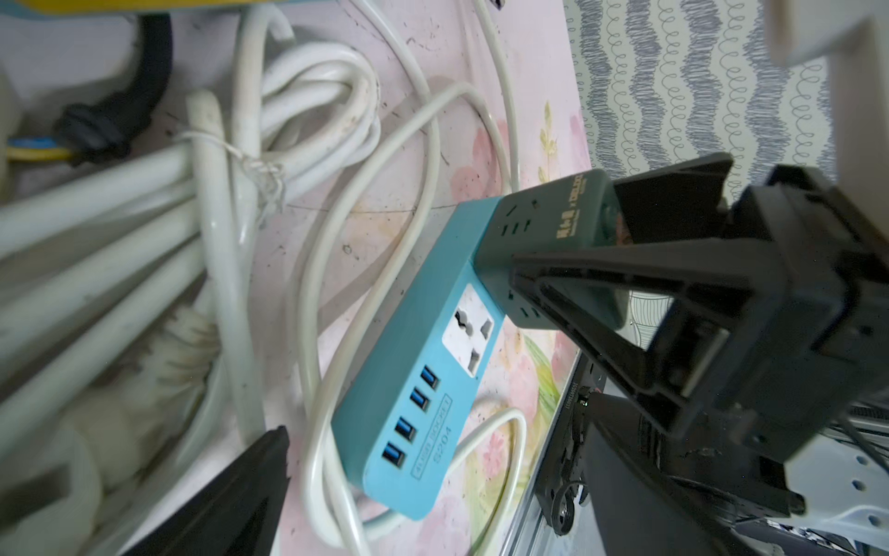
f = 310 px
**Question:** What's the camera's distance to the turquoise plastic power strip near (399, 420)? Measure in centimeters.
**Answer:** The turquoise plastic power strip near (399, 420) appears at a camera distance of 12.5 cm.

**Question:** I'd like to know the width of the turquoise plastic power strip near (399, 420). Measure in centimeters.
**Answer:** The real-world width of the turquoise plastic power strip near (399, 420) is close to 5.6 cm.

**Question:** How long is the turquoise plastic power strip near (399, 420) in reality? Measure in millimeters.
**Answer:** The estimate for the length of the turquoise plastic power strip near (399, 420) is 147 mm.

